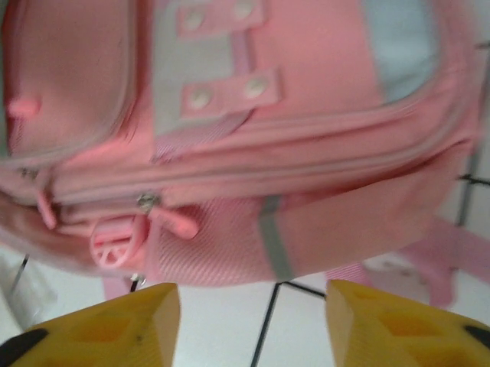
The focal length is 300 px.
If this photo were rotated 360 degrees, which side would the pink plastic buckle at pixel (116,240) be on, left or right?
left
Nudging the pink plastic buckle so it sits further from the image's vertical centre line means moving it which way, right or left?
left
